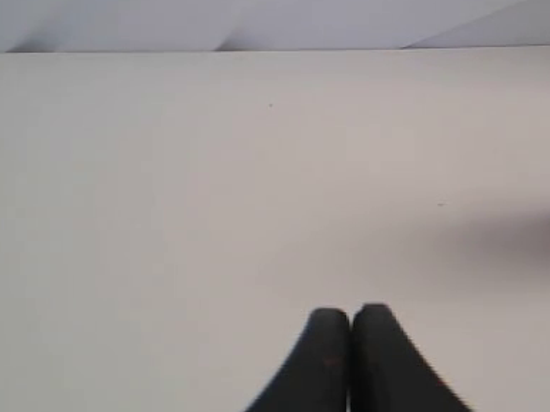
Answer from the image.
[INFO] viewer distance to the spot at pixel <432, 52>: 26.5 in.
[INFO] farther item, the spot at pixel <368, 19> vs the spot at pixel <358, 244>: The spot at pixel <368, 19>.
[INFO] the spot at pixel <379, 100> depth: 23.5 in.
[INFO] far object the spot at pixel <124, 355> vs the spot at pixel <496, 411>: The spot at pixel <124, 355>.
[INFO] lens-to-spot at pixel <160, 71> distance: 26.4 in.
